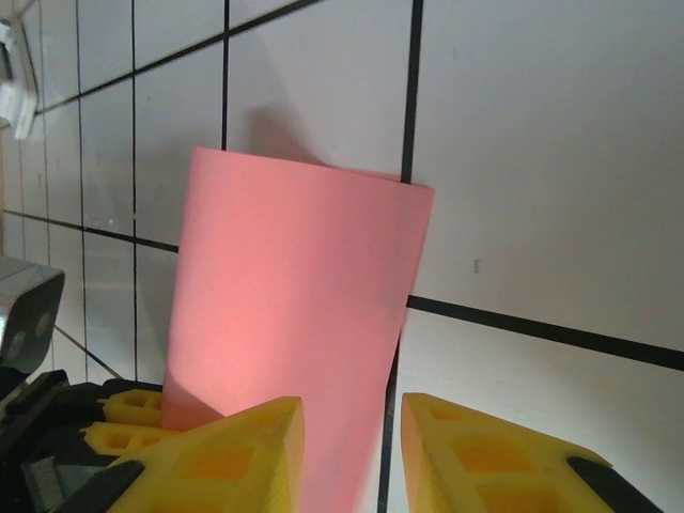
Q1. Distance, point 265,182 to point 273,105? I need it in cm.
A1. 4.3 centimeters

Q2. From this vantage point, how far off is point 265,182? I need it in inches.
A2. 5.6 inches

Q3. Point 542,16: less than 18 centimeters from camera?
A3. yes

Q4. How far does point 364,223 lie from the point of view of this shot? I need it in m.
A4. 0.134 meters

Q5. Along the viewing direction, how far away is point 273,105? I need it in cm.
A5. 16.6 centimeters

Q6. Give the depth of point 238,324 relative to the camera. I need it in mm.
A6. 148 millimeters

